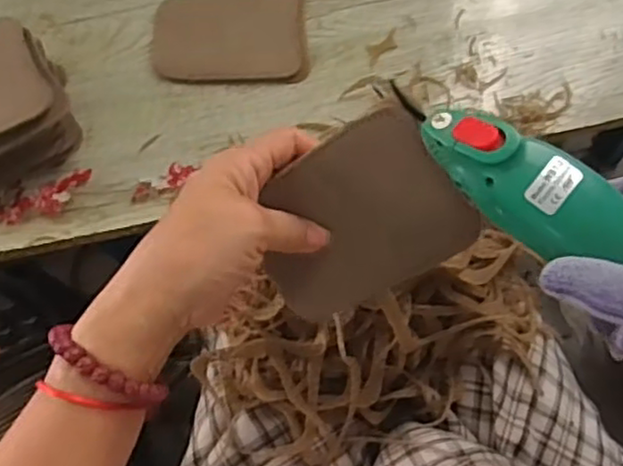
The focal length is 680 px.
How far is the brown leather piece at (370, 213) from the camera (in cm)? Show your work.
Edge pixels: (267, 275), (440, 166)
Physical size: about 10.9 cm
Size in the image = sqrt((440 - 267)^2 + (275 - 166)^2) = 204 px
Depth = focal length * physical size / size in the image = 680 * 10.9 / 204 = 36.3 cm
